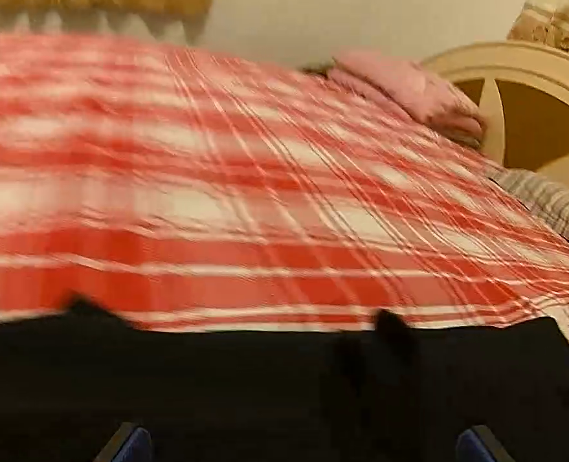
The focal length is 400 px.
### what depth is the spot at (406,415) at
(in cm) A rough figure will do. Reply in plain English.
Around 18 centimeters.

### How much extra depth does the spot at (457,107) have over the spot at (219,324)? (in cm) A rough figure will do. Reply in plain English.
Something like 103 centimeters.

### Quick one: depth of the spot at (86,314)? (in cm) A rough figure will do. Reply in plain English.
Roughly 16 centimeters from the viewpoint.

